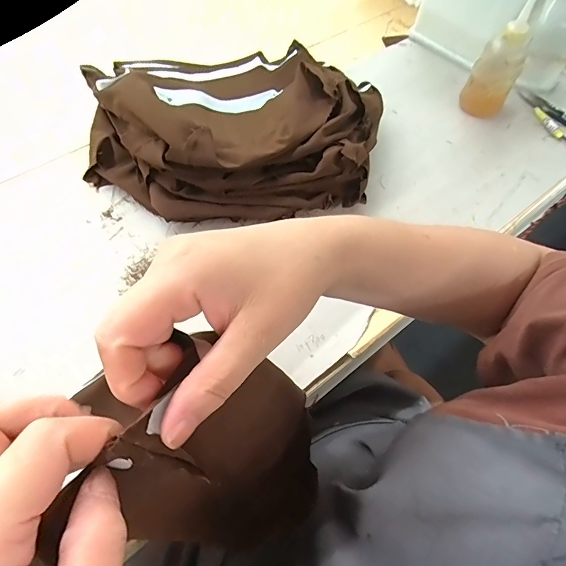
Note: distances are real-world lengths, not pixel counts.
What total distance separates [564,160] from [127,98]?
596 millimetres

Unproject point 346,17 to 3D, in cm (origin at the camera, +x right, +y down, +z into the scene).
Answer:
(11.2, -47.4, 70.1)

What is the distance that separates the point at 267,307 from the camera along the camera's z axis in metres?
0.174

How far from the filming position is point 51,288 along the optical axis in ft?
1.461

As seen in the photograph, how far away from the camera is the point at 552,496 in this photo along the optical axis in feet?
0.609

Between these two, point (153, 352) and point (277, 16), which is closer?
point (153, 352)

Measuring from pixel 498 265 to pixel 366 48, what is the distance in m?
0.559

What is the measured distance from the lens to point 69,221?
49.0 cm

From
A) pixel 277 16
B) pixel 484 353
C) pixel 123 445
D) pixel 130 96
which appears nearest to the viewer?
pixel 123 445

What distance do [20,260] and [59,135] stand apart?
0.190 m

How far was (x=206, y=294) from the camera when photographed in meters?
0.165

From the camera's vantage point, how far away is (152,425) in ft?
0.529

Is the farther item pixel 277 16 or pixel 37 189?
pixel 277 16

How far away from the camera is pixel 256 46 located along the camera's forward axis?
2.631ft

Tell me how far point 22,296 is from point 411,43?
701 mm

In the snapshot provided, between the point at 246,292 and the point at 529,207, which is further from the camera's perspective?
the point at 529,207

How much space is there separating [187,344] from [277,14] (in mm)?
825

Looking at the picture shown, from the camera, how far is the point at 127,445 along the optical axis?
0.501ft

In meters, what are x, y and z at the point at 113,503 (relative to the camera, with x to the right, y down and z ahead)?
(-0.064, 0.083, 0.147)

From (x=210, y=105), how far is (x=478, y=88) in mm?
394

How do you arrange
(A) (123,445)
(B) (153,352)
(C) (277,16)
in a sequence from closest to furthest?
(A) (123,445) → (B) (153,352) → (C) (277,16)

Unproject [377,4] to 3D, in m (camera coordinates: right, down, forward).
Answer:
(0.174, -0.512, 0.723)

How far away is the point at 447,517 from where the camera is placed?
8.07 inches
